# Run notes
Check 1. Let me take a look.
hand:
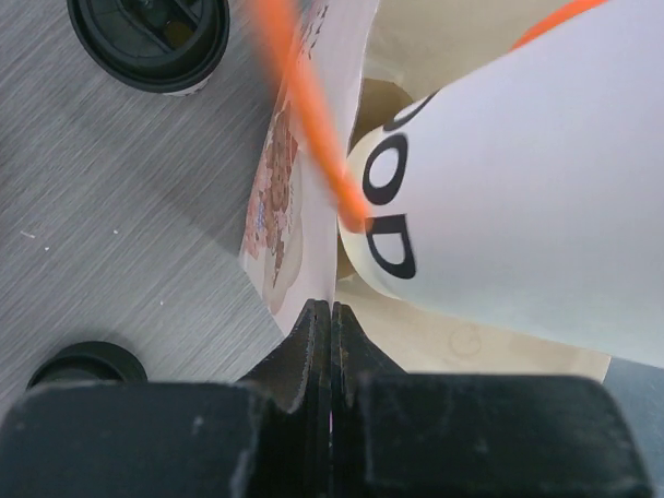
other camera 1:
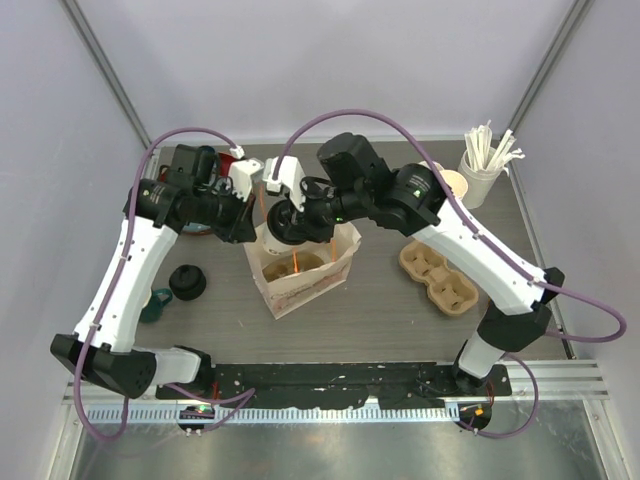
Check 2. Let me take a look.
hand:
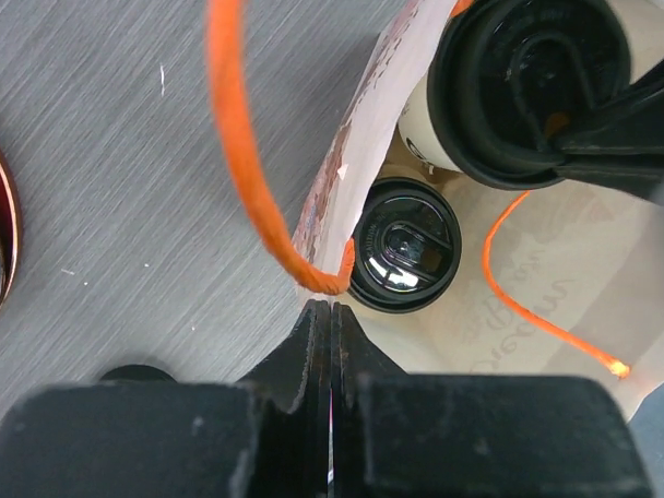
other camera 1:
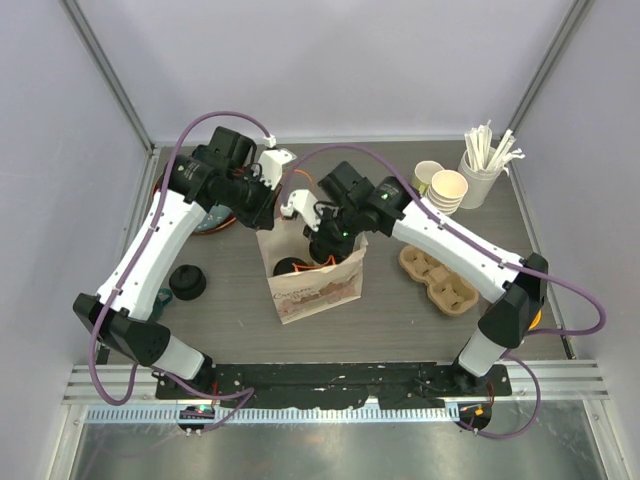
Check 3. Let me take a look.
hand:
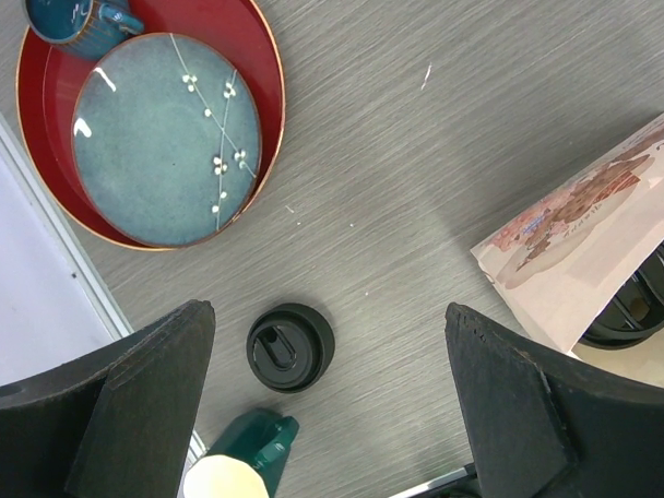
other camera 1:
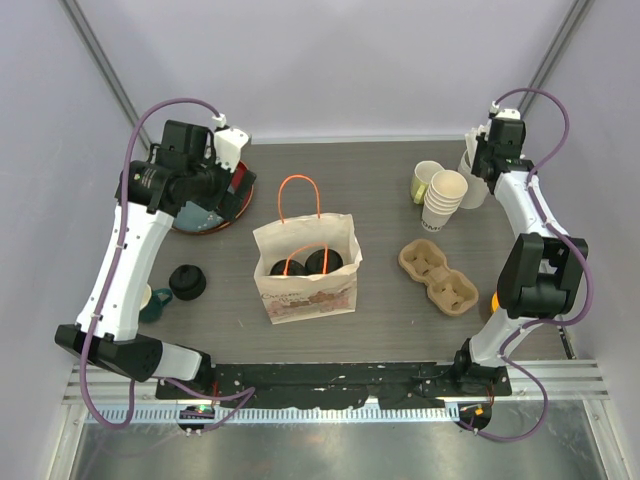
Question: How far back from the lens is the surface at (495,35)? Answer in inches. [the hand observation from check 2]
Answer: About 6.4 inches.

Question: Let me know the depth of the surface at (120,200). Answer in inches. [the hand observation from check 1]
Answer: Estimated at 14.4 inches.

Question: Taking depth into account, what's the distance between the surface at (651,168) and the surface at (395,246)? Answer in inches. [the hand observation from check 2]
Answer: My estimate is 6.0 inches.

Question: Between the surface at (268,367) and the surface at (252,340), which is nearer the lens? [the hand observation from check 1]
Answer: The surface at (268,367) is in front.

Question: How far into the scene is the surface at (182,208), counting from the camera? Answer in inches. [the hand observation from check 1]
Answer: 14.9 inches from the camera.

